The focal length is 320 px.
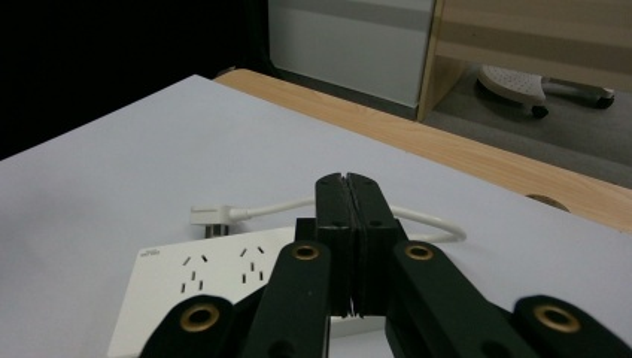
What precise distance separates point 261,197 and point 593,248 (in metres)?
0.30

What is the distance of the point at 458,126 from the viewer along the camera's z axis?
1464 mm

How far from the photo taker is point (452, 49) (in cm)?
124.4

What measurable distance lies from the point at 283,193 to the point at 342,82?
1353 millimetres

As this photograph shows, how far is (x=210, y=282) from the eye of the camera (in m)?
0.23

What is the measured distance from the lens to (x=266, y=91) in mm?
547

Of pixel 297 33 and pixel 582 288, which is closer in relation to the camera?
pixel 582 288

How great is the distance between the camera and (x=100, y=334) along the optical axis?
23.3 cm

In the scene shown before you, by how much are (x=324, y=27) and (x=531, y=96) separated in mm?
995

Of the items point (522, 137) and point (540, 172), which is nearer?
point (540, 172)

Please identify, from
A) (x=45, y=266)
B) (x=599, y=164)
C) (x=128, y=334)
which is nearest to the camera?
(x=128, y=334)

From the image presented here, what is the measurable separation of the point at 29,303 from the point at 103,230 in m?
0.08

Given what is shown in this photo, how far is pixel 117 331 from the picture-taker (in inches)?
8.28

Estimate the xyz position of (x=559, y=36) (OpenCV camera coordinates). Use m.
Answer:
(0.773, -0.452, 1.012)

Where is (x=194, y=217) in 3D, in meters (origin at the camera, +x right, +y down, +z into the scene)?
(-0.102, 0.031, 0.274)

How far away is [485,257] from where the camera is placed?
0.875ft

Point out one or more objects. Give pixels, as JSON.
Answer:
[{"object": "strip", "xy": [216, 288]}]

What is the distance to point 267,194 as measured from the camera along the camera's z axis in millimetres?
334
